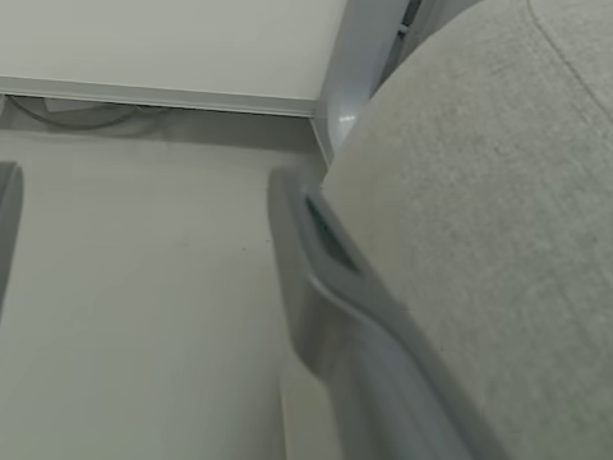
Operator: Estimate the real-world distance between pixel (213, 251) and pixel (225, 348). Reply in plain English.
Robot: ~0.097 m
Operator: Need the closer of pixel (529, 127) and pixel (388, 100) to the camera. Reply in plain English.
Robot: Pixel (529, 127).
Operator: which is nearer, pixel (104, 146) or pixel (35, 58)
Reply in plain English.
Robot: Should be pixel (35, 58).
Operator: How far away from the viewer does pixel (58, 72) sit? Reply in plain English.
Robot: Depth: 0.540 m.
Operator: Along the viewing direction, how far away is pixel (225, 348)? Reply in plain English.
Robot: Close to 0.499 m.
Operator: Range to pixel (213, 251)? Reply in plain English.
Robot: The depth is 0.561 m.
